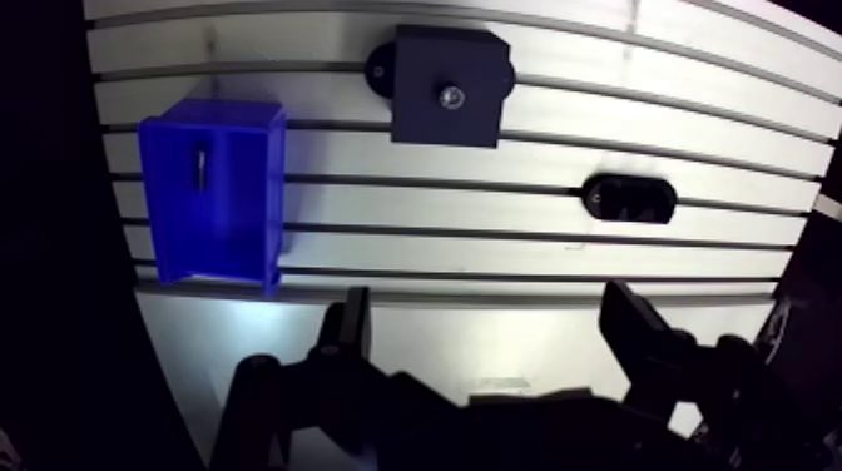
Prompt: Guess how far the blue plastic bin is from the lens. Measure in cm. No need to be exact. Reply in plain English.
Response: The camera is 41 cm from the blue plastic bin.

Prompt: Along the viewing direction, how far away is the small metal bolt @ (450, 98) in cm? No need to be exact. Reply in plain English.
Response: Depth: 31 cm.

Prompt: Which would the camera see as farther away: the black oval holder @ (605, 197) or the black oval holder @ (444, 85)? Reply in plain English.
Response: Probably the black oval holder @ (605, 197).

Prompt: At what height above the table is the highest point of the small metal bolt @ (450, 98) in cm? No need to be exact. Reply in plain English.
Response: It reaches 8 cm.

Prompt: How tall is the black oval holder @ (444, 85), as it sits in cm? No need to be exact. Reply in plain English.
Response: It stands 8 cm high.

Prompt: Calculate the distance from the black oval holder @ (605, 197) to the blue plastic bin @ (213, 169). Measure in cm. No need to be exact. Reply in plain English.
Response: Somewhere around 36 cm.

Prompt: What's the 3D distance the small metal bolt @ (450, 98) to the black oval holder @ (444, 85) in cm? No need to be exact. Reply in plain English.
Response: ~1 cm

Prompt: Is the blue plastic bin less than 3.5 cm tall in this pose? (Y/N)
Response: N

